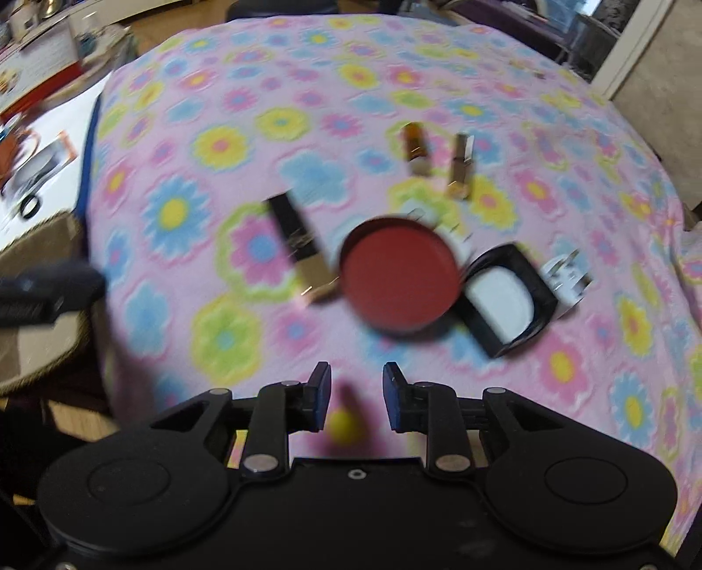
Q1. Estimate the distance that separates point (506, 437) and the red round tin at (399, 274). I need it in centimeters. Digits only.
A1. 14.4

Q2. If you measured from the camera, would the red round tin at (399, 274) or point (488, 121) be closer?
A2. red round tin at (399, 274)

Q3. How far does the camera sit from point (372, 417)? I need it in centimeters. Digits only.
A3. 18.3

Q4. How far off is point (592, 270) from whoever took this picture? I need it in centimeters. Digits only.
A4. 25.1

Q5. how far away is point (82, 268) from point (592, 270)
I need it in centimeters. Digits only.
A5. 43.9

Q6. Give me the range from the camera to point (294, 33). I need it in centimeters. Digits only.
A6. 41.9

Q7. How far does the camera sit from point (506, 437)? I need it in centimeters. Digits only.
A7. 6.4

